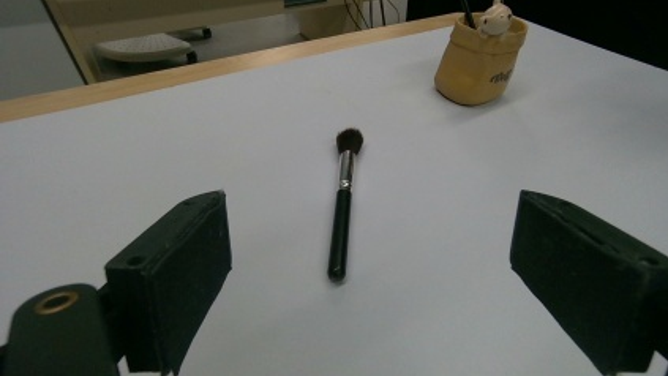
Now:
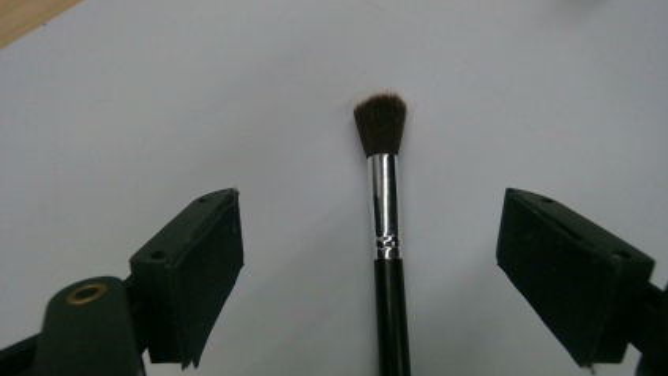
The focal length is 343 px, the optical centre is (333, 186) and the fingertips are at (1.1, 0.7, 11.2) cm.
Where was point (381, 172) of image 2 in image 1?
[345, 158]
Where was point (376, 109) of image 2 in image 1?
[349, 133]
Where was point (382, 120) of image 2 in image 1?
[351, 136]
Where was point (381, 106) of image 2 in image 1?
[351, 132]
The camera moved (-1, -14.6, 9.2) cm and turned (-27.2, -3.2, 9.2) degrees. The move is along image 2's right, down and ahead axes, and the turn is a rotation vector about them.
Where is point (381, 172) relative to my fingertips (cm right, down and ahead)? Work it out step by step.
In image 1: (345, 158)
Lens distortion: small
Without the rotation = (345, 158) rotated by (27.2, 3.2, -9.2) degrees = (348, -31)
Parallax in y = -31 - 172 = -203 px
Pixels from centre = -31 - 186 = -217 px
Depth = (focal length * move down - pixels from centre * move ahead) / parallax = (343 * (-14.6) - (-217) * 9.2) / (-203) = (-5007.8 - (-1996.4)) / (-203) = -3011.4 / (-203) = 14.8 cm
Right of the camera = (x - centre x) * depth / focal length = (381 - 333) * 14.8 / 343 = 2.1 cm
Down from the camera = (y - centre y) * depth / focal length = (172 - 186) * 14.8 / 343 = -0.6 cm
From the fingertips = (right, down, depth) - fingertips = (2.1, -0.6, 14.8) - (1.1, 0.7, 11.2) = (1.0, -1.3, 3.6) cm
Between the fingers? no
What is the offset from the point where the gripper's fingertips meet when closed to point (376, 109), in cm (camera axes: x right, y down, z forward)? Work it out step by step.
In image 1: (349, 133)
Lens distortion: small
Without the rotation = (349, 133) rotated by (27.2, 3.2, -9.2) degrees = (348, -67)
Parallax in y = -67 - 109 = -176 px
Pixels from centre = -67 - 186 = -253 px
Depth = (focal length * move down - pixels from centre * move ahead) / parallax = (343 * (-14.6) - (-253) * 9.2) / (-176) = (-5007.8 - (-2327.6)) / (-176) = -2680.2 / (-176) = 15.2 cm
Right of the camera = (x - centre x) * depth / focal length = (376 - 333) * 15.2 / 343 = 1.9 cm
Down from the camera = (y - centre y) * depth / focal length = (109 - 186) * 15.2 / 343 = -3.4 cm
From the fingertips = (right, down, depth) - fingertips = (1.9, -3.4, 15.2) - (1.1, 0.7, 11.2) = (0.8, -4.1, 4.0) cm
Between the fingers? no
